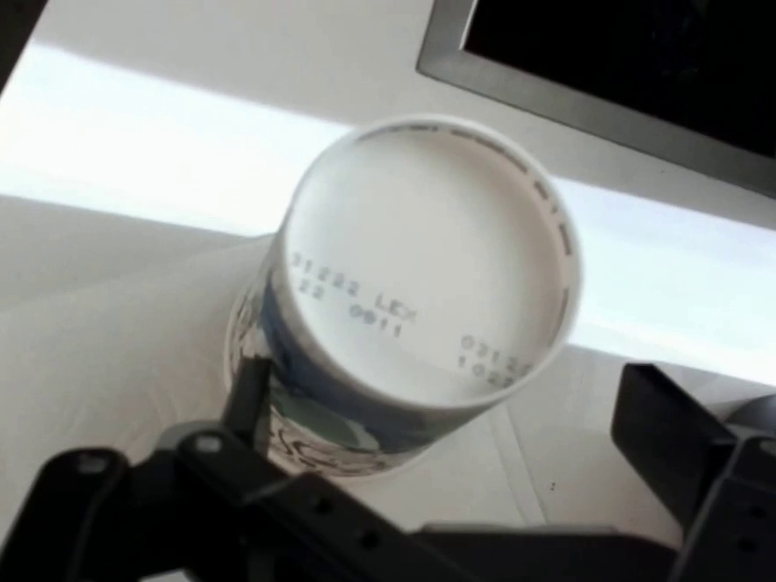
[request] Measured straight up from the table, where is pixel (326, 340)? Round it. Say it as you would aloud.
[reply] twelve centimetres
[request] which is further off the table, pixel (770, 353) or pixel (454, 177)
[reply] pixel (454, 177)
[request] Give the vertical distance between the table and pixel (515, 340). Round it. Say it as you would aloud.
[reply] twelve centimetres
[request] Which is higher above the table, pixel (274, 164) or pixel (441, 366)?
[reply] pixel (441, 366)
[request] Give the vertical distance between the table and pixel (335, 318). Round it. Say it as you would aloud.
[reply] twelve centimetres
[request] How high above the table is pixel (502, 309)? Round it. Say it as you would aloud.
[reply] twelve centimetres
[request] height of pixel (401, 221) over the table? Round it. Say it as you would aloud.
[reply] twelve centimetres
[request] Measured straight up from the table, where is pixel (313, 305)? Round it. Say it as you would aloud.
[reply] twelve centimetres
